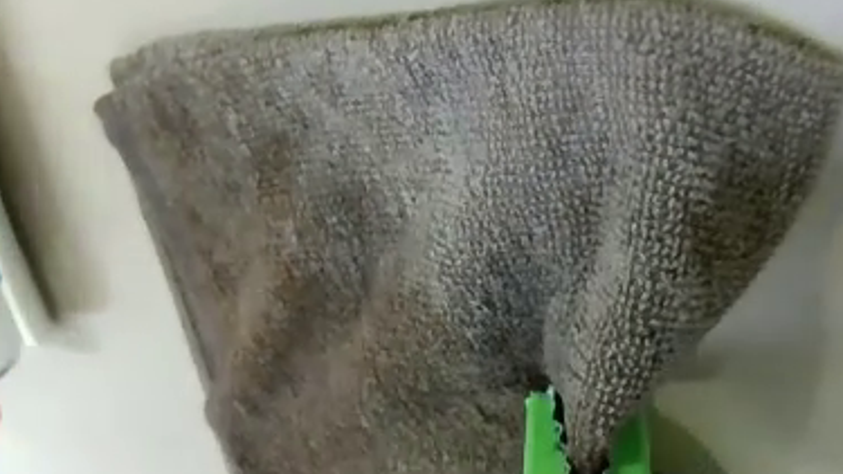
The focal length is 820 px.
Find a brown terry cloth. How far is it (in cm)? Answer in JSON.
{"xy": [434, 210], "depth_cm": 14.6}
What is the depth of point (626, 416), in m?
0.126
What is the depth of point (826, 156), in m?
0.118
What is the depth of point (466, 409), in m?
0.154
